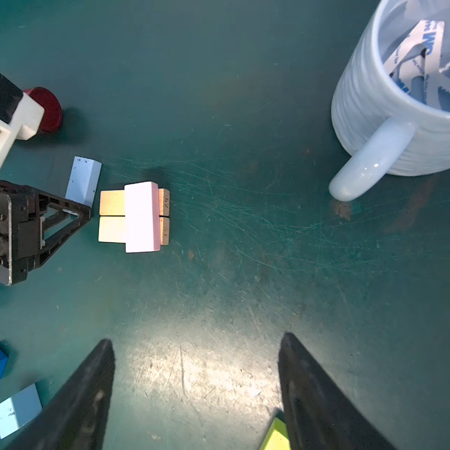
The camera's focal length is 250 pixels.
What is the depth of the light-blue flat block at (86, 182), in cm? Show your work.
Real size ≈ 3.2 cm
Edge pixels: (69, 178), (97, 185)
Size in pixels = √((97 − 69)² + (185 − 178)²) = 29 px
Distance from the camera = focal length × real size / size in pixels = 250 × 3.2 / 29 = 27.6 cm
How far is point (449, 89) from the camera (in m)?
0.17
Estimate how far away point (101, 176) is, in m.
0.29
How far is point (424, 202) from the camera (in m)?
0.18
